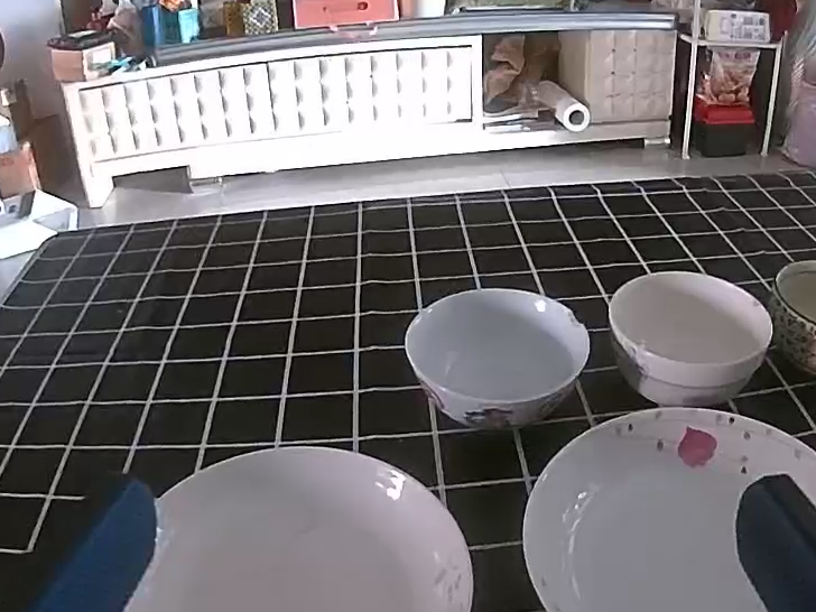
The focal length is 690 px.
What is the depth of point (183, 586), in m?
0.31
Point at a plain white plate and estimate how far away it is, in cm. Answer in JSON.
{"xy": [297, 594], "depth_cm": 31.6}
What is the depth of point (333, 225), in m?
0.69
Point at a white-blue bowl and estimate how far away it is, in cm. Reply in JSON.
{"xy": [495, 355], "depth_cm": 45.6}
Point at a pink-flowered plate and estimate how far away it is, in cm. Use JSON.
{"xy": [694, 549], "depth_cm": 32.8}
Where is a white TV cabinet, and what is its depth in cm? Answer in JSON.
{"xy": [320, 95], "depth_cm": 175.5}
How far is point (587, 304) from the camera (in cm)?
55.4
